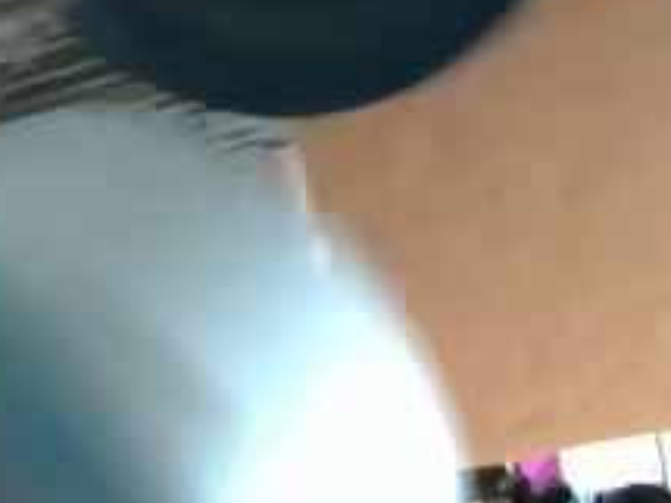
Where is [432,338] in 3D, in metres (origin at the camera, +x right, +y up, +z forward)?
(0.070, -0.067, 0.834)

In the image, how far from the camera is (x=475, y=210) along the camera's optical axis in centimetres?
78.9

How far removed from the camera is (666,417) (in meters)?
0.86

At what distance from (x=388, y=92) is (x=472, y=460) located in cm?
59.7

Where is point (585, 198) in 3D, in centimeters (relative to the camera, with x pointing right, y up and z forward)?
(17.4, 4.0, 78.4)

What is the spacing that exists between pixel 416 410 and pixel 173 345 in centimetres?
4.0

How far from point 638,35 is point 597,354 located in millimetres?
245

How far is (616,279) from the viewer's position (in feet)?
2.65

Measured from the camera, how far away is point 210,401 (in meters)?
0.13

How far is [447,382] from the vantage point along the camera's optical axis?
0.85 meters

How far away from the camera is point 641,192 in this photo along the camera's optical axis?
780mm

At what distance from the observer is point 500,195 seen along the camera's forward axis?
0.78m

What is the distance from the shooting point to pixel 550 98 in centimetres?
75.3

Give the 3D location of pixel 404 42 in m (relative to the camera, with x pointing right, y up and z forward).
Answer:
(0.021, 0.067, 0.332)

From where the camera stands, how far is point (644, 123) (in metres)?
0.76

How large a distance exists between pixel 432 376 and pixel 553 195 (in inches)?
6.88
